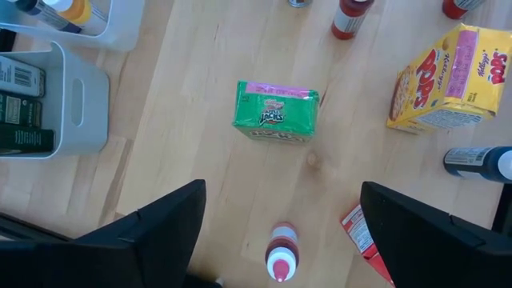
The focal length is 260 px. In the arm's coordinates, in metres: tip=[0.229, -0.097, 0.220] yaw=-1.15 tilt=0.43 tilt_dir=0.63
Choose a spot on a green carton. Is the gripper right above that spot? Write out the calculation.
Green carton: at (275, 111)
Spot straight below the gripper: (283, 174)
Offset right in the picture: about -0.006 m
Offset up in the picture: about 0.057 m
Picture right, in the arm's axes = (cos(yaw), sin(yaw)) = (cos(-1.15), sin(-1.15)) = (0.408, -0.913)
Picture up, in the arm's axes = (-sin(yaw), cos(yaw)) = (0.913, 0.408)
Move = offset right * picture right + offset up * picture up = -0.006 * (0.408, -0.913) + 0.057 * (0.913, 0.408) = (0.050, 0.029) m
Target = tip + move = (0.229, -0.097) + (0.050, 0.029) = (0.279, -0.068) m
Length of the move = sqrt(0.050^2 + 0.029^2) = 0.058 m
Lined up (within 0.02 m)? 0.058 >= 0.02, so no
